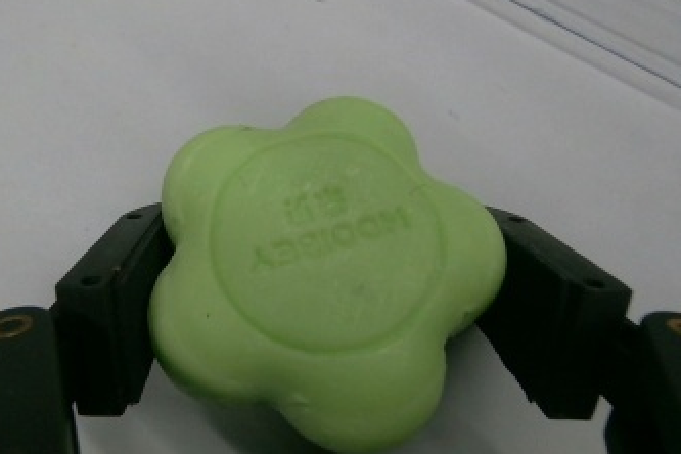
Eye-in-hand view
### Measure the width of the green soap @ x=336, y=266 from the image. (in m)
0.054

